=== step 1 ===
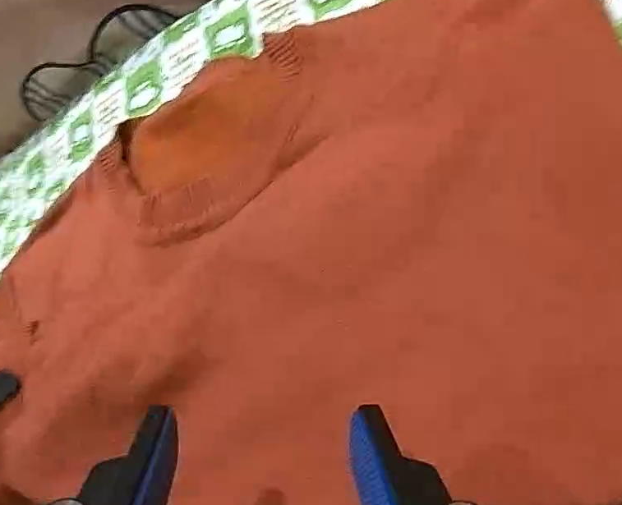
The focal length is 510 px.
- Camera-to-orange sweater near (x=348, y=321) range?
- Approximately 0.193 meters
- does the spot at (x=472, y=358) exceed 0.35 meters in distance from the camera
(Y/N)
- N
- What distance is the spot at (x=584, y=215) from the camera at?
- Approximately 0.150 meters
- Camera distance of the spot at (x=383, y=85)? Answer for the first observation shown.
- Approximately 0.218 meters
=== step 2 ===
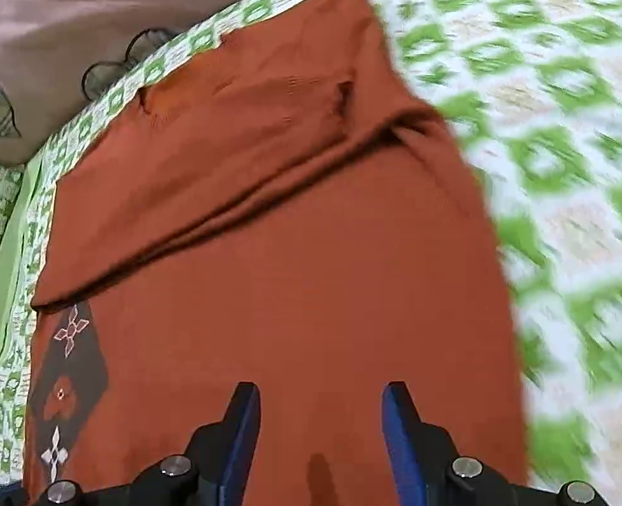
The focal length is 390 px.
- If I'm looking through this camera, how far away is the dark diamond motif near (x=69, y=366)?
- Approximately 0.320 meters
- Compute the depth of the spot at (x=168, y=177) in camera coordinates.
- Approximately 0.338 meters
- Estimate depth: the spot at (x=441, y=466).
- Approximately 0.073 meters
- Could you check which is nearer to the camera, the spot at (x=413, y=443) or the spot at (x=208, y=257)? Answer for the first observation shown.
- The spot at (x=413, y=443)
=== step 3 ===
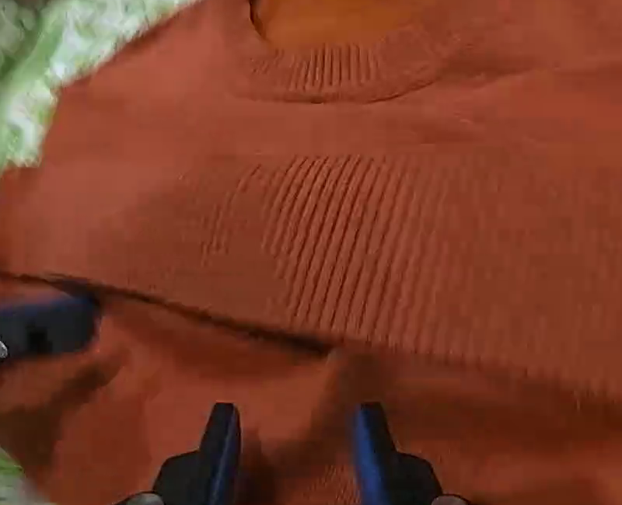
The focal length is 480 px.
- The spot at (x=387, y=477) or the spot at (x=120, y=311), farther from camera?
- The spot at (x=120, y=311)
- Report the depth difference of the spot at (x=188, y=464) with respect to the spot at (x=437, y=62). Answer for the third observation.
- Approximately -0.083 meters
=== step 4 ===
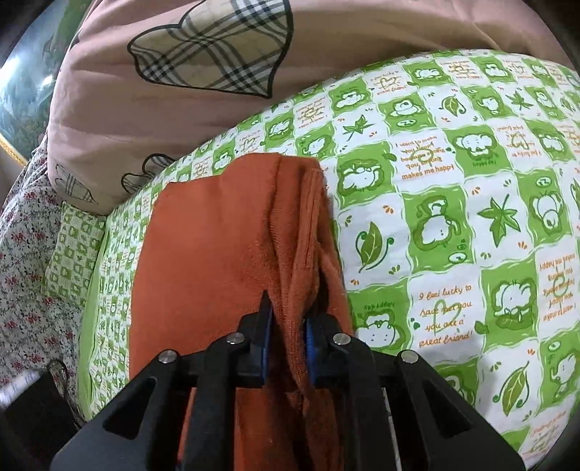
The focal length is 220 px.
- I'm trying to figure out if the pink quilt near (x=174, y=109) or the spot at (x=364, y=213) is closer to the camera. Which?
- The spot at (x=364, y=213)
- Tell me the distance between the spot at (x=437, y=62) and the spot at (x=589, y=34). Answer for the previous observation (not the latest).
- Approximately 0.063 meters
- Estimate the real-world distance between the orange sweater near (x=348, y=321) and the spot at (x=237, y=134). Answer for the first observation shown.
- Approximately 0.126 meters
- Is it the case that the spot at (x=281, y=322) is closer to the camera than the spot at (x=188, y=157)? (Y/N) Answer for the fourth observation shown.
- Y
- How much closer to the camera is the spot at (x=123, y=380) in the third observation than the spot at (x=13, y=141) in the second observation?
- 0.427 meters
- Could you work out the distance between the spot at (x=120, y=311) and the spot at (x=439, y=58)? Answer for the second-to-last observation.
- Approximately 0.162 meters
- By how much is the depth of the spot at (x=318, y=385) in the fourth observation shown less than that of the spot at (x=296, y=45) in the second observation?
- 0.256 meters
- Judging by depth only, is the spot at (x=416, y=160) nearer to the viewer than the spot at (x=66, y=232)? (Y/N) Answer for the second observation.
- Y
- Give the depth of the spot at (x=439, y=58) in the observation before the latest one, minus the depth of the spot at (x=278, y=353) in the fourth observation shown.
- 0.079 meters
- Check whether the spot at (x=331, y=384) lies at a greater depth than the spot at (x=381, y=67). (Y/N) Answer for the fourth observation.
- N
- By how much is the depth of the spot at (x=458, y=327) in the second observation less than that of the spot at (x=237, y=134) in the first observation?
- 0.104 meters
